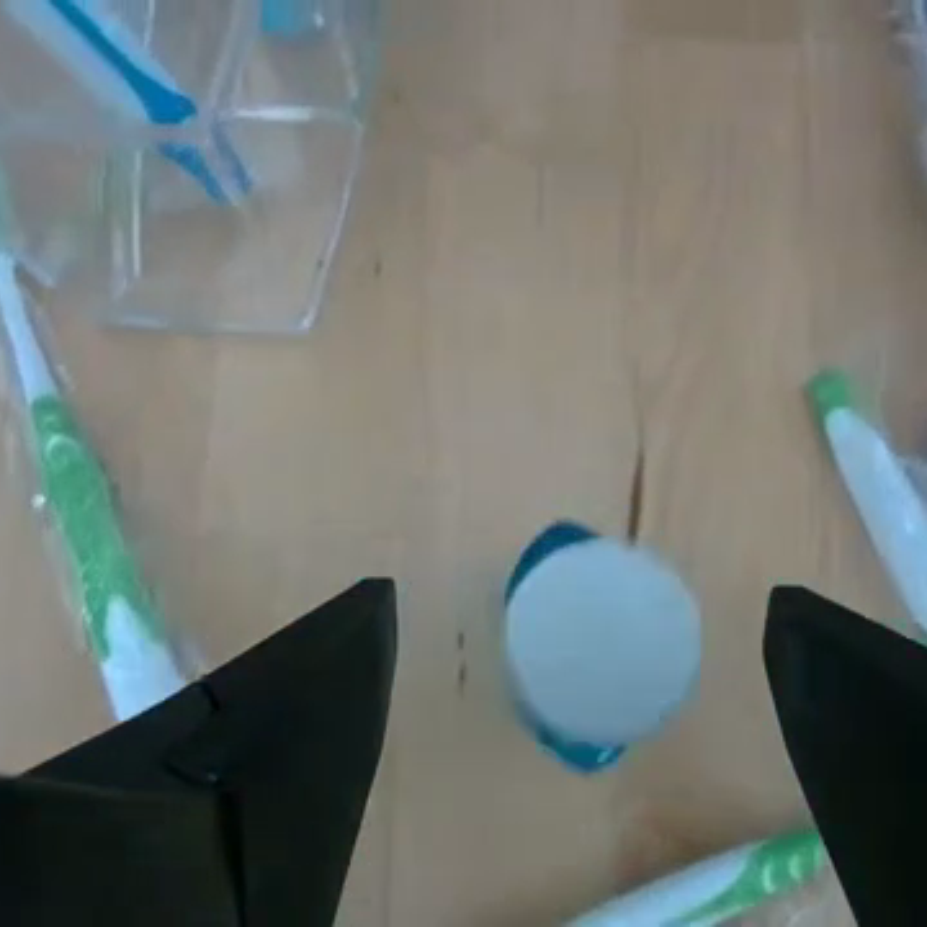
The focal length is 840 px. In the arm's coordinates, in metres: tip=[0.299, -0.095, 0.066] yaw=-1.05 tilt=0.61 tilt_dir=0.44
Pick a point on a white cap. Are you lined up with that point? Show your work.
White cap: at (601, 642)
Spot straight below the gripper: (579, 617)
Offset right in the image ≈ 0.001 m
Offset up in the image ≈ -0.005 m
Image right, in the arm's axes = (cos(yaw), sin(yaw)) = (cos(-1.05), sin(-1.05)) = (0.498, -0.867)
Image up, in the arm's axes = (-sin(yaw), cos(yaw)) = (0.867, 0.498)
Move = offset right · image right + offset up · image up = 0.001 · (0.498, -0.867) + (-0.005) · (0.867, 0.498) = (-0.004, -0.003) m
Goal = tip + move = (0.299, -0.095) + (-0.004, -0.003) = (0.295, -0.098) m
Distance to move = √((-0.004)² + (-0.003)²) = 0.005 m
Lined up (within 0.02 m)? 0.005 < 0.02, so yes
